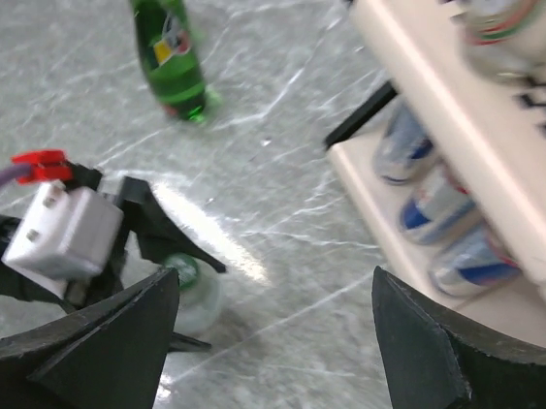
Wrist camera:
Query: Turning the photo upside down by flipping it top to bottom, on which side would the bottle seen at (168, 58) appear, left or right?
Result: left
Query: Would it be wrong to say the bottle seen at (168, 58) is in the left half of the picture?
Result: no
